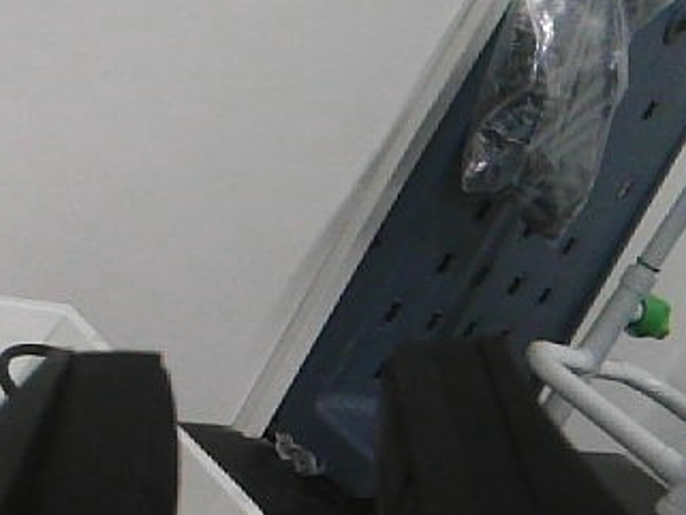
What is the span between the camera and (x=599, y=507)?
3.47 inches

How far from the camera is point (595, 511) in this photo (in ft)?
0.288

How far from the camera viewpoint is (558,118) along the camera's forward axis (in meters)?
0.823

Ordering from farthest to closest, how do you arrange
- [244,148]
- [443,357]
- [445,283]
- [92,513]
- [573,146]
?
[445,283] > [573,146] > [244,148] > [443,357] > [92,513]

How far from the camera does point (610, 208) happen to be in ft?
3.531

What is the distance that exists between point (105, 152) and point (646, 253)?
46.0 centimetres

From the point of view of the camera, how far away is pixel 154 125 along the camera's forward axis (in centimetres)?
70.8

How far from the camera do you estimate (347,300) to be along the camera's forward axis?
88.8 cm

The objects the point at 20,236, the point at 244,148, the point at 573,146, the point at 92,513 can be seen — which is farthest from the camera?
the point at 573,146

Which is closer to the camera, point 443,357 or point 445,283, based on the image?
point 443,357

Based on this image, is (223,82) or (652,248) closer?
(223,82)

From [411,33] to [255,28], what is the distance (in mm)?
157

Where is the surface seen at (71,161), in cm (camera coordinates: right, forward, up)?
(-17.6, 67.5, 6.2)

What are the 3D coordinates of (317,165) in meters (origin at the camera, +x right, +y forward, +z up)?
(-0.020, 0.841, 0.073)

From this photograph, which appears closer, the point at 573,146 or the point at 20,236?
the point at 20,236

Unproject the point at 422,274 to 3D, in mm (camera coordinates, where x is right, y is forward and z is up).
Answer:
(68, 917, -14)

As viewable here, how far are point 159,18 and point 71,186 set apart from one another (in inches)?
4.99

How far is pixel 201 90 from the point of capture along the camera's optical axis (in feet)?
2.363

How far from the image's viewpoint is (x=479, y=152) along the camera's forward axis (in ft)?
2.653

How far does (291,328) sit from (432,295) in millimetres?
135

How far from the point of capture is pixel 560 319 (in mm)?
1127

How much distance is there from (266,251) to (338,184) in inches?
3.13

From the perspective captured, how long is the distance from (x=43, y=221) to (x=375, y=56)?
291 mm
